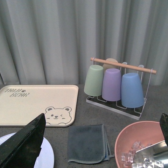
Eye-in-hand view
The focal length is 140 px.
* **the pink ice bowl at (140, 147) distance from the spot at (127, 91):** 18.0 cm
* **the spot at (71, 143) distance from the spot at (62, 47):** 41.8 cm
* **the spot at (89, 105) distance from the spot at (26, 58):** 37.5 cm
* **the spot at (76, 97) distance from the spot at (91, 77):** 15.2 cm
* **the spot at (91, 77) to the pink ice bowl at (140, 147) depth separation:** 16.5 cm
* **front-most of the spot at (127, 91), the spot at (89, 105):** the spot at (127, 91)
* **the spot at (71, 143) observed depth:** 42.2 cm
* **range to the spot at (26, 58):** 67.0 cm
